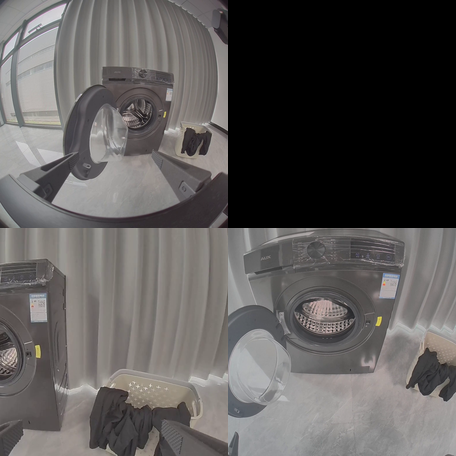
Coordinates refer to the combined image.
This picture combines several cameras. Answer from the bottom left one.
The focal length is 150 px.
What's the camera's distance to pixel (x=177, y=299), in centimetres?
107.0
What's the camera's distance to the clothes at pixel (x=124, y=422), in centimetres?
48.1
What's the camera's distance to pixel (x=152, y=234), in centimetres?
91.6
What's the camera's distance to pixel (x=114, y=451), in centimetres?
45.9
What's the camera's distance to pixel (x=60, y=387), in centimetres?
75.0
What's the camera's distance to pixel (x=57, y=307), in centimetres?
66.2
